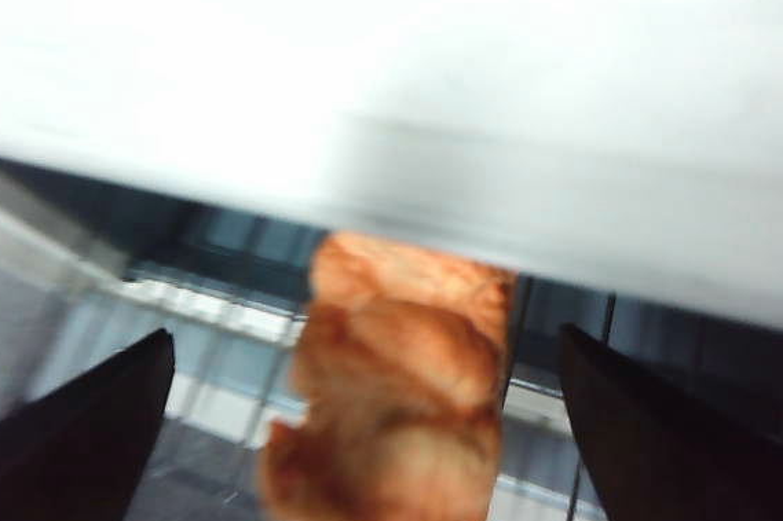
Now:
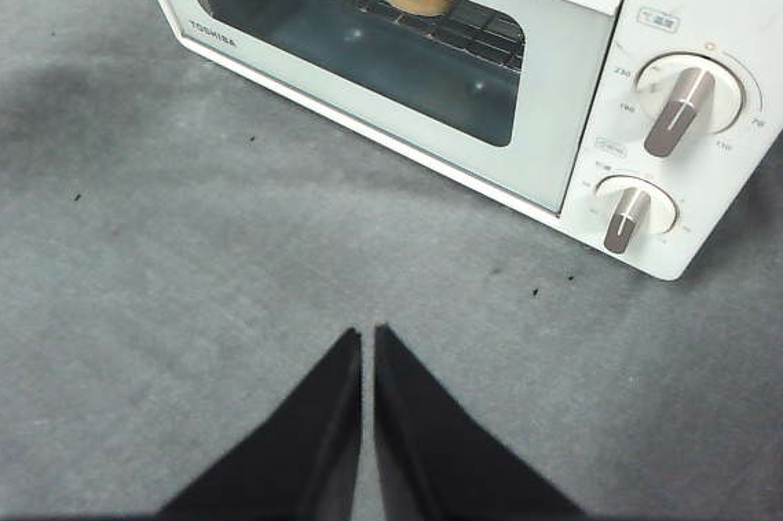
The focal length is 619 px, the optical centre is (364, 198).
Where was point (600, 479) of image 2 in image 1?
out of view
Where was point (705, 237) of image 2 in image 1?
out of view
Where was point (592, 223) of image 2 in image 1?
out of view
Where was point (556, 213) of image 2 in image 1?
out of view
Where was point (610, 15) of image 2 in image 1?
out of view
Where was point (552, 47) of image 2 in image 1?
out of view
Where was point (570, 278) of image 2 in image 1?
out of view
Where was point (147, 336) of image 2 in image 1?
out of view
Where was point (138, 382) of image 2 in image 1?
out of view
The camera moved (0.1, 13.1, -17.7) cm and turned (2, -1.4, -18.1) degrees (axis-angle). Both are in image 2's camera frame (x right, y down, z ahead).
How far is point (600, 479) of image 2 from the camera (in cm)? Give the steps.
Match in image 1: out of view, so can't triangulate
Depth by eye ≈ 30.0 cm
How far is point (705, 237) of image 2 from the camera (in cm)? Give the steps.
Match in image 1: out of view, so can't triangulate
Depth by eye ≈ 28.0 cm
